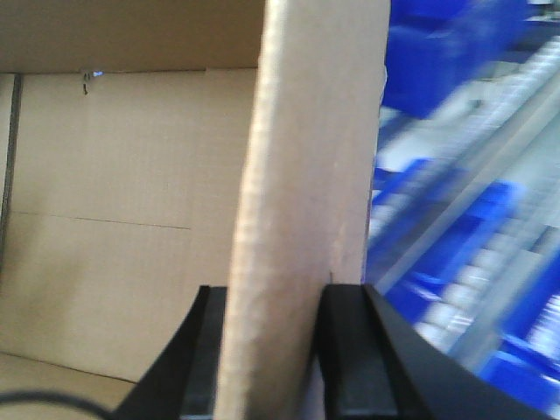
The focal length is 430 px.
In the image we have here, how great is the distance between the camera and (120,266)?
1.227 feet

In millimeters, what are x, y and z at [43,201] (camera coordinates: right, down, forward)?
(-221, 6, 408)

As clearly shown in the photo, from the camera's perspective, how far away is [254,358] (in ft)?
0.238

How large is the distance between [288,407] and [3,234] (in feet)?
1.428

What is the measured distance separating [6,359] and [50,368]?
0.052 metres

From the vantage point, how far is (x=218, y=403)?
2.81 inches

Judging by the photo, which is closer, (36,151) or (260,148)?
(260,148)

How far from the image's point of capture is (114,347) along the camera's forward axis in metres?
0.363

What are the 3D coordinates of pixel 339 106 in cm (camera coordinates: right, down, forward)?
(1.7, -2.4, 11.7)

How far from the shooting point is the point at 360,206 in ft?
0.602

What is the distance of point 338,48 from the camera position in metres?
0.110

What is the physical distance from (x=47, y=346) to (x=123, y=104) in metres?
0.227

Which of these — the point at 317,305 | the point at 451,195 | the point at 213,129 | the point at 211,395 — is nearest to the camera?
the point at 211,395

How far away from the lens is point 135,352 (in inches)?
14.03

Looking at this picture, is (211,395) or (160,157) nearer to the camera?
(211,395)

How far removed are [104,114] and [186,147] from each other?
3.63 inches

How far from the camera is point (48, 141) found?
41.0 centimetres

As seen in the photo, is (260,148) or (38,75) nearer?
(260,148)

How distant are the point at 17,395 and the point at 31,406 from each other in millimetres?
24

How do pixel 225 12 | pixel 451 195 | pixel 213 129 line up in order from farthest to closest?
pixel 451 195 > pixel 213 129 > pixel 225 12

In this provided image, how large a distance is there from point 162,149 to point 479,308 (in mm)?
424

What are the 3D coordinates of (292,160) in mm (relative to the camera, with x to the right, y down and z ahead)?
(3, -7, 83)

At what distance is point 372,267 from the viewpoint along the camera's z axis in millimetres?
562
